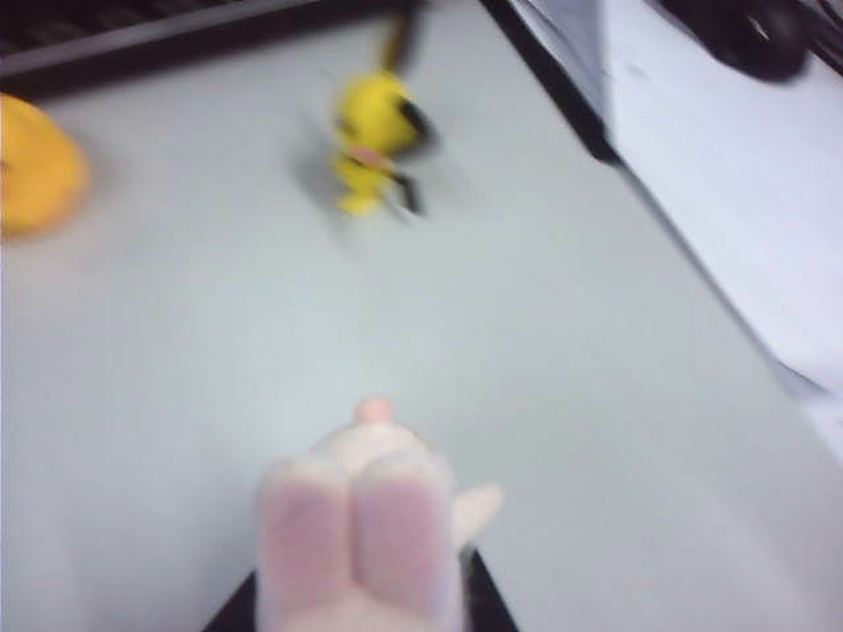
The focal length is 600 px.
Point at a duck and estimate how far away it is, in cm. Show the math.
Pixel: (33, 178)
Edge pixels: (45, 113), (45, 229)
Size in pixels = 229 - 113 = 116 px
True size: about 3.7 cm
Distance from the camera = focal length * true size / size in pixels = 600 * 3.7 / 116 = 19.1 cm
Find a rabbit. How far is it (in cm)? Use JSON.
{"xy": [362, 520], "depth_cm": 8.3}
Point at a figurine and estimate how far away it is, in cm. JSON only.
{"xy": [376, 145], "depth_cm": 20.4}
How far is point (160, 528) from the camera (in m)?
0.15
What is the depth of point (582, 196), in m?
0.27
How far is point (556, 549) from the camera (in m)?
0.17
